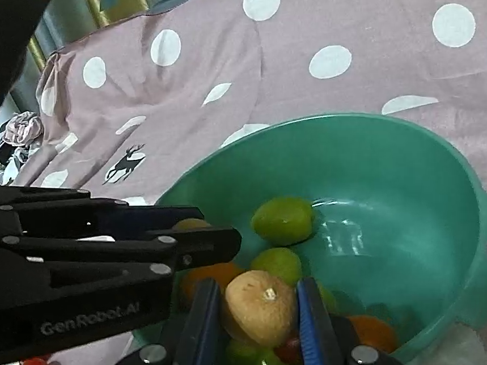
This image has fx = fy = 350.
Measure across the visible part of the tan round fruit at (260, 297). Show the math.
Actual span ≈ 2.6 cm
Endpoints: (260, 270), (260, 347)
Span in pixels = 347 − 270 = 77 px
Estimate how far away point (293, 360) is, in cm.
15.5
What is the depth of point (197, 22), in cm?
57.9
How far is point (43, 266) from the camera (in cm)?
8.8
